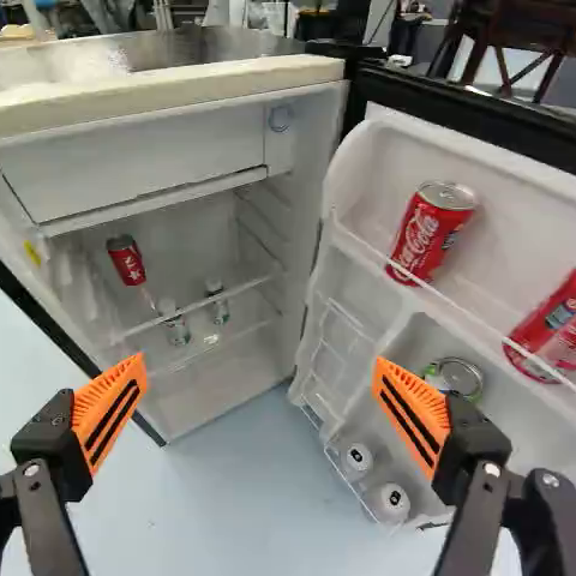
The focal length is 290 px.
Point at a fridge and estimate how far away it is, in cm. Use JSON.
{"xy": [139, 105], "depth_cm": 25.7}
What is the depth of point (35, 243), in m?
0.36
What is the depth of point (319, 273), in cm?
45.2
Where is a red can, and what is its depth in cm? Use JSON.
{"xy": [124, 259], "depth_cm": 58.1}
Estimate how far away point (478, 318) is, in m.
0.28
